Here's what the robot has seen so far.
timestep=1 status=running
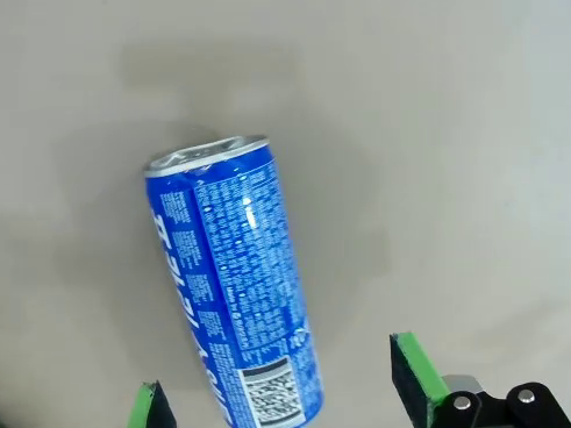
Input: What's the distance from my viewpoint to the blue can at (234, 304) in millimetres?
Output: 151 mm
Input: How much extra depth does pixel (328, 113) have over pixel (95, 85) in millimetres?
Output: 29 mm
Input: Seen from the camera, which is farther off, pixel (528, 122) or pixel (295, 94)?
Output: pixel (528, 122)
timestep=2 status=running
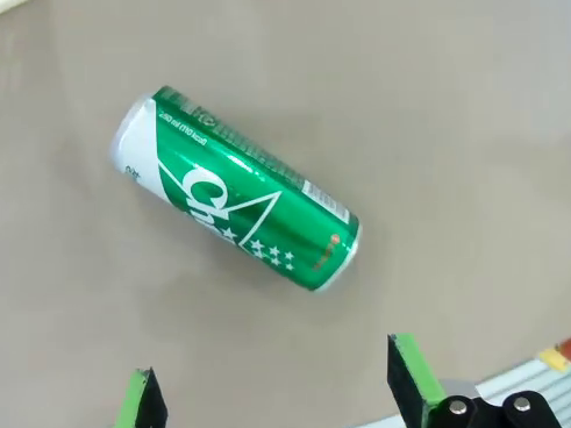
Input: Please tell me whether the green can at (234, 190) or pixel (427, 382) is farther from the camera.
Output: the green can at (234, 190)
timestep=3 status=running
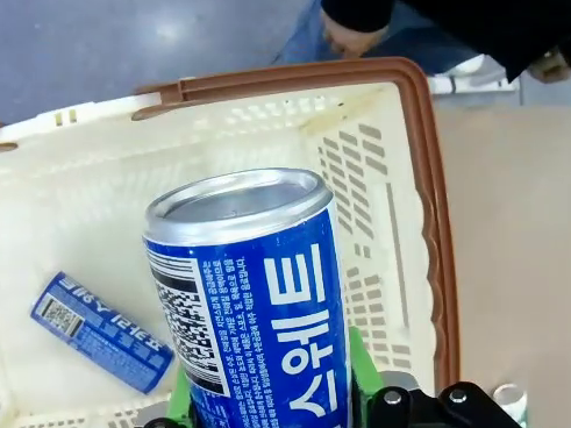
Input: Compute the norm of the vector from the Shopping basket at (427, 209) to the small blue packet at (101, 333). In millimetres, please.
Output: 279 mm
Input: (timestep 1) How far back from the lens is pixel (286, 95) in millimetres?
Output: 181 mm
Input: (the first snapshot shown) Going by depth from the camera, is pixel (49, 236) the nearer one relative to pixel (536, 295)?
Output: yes
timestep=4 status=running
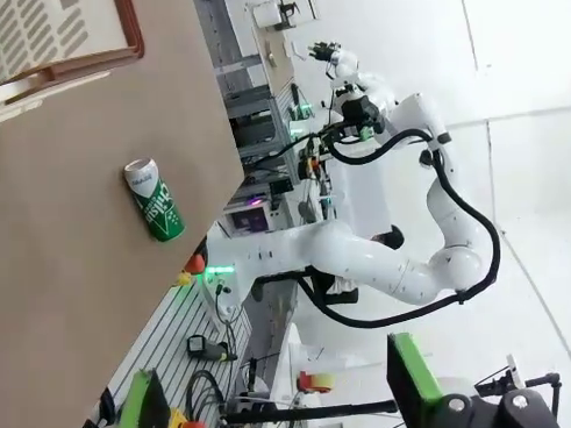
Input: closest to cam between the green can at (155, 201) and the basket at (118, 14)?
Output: the basket
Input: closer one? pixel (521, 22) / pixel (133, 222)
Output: pixel (133, 222)
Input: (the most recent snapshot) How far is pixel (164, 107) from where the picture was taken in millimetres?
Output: 765 mm
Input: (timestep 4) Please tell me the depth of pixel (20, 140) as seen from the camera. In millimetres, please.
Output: 397 mm
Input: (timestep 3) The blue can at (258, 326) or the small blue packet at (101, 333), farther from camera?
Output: the small blue packet
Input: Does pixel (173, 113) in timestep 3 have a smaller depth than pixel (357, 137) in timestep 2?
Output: yes
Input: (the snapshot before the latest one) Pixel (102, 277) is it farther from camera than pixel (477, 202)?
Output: no
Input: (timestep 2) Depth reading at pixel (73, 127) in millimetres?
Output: 243 mm
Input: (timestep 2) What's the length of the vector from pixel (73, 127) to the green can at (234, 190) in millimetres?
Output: 126 mm
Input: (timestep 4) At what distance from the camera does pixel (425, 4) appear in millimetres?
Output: 3760 mm
